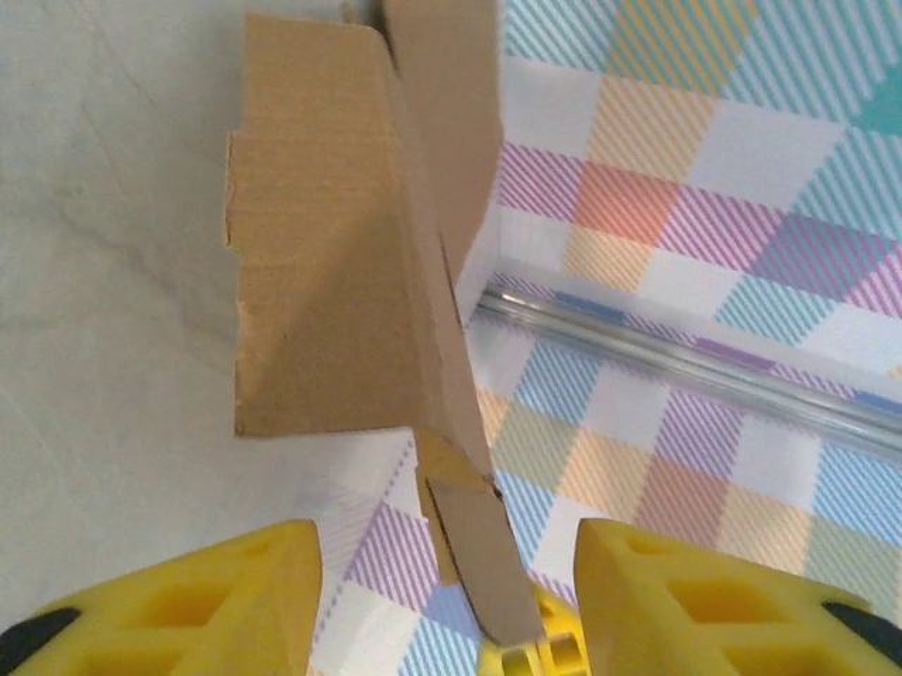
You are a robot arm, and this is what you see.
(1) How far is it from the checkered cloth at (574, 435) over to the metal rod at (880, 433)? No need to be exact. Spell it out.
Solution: Three hundred forty-one millimetres
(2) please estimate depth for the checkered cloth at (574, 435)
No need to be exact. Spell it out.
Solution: Six hundred sixty-one millimetres
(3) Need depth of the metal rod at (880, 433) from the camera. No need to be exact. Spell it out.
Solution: Six hundred twenty millimetres
